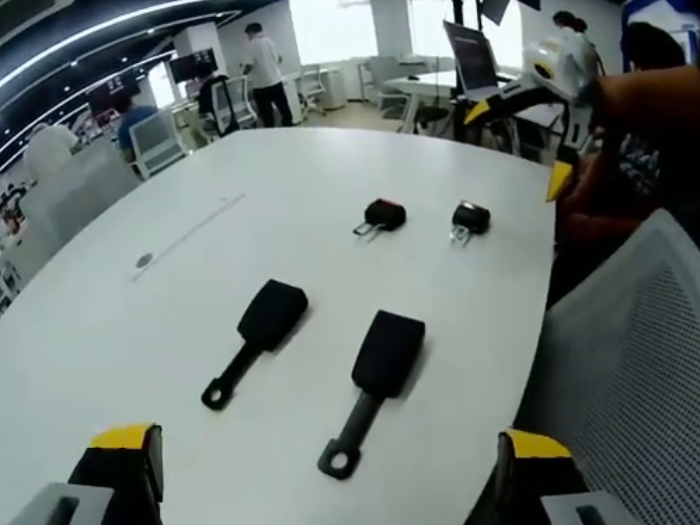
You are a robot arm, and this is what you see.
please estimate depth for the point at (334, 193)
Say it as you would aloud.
fifty-four centimetres

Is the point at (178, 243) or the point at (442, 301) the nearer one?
the point at (442, 301)

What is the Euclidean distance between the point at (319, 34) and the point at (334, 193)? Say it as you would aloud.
four hundred seventy-three centimetres

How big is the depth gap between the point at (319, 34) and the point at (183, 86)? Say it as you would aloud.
fifty centimetres

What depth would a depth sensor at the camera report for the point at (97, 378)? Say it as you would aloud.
twenty-seven centimetres

